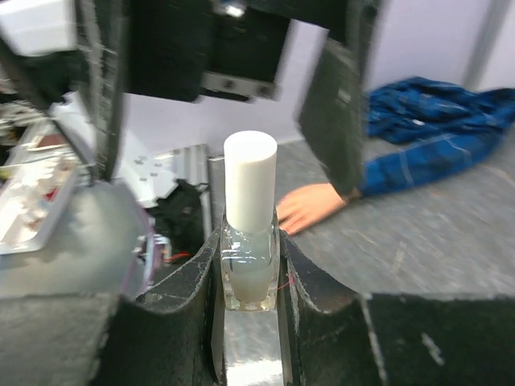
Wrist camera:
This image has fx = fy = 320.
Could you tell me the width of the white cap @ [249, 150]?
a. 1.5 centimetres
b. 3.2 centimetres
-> a. 1.5 centimetres
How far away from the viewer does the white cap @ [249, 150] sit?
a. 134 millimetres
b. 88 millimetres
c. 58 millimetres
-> b. 88 millimetres
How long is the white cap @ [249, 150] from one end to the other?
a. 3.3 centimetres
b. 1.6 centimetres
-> a. 3.3 centimetres
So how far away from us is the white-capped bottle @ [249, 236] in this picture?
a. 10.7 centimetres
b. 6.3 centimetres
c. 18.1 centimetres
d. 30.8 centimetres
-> a. 10.7 centimetres
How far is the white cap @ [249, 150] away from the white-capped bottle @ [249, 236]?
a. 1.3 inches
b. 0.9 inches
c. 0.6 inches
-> a. 1.3 inches
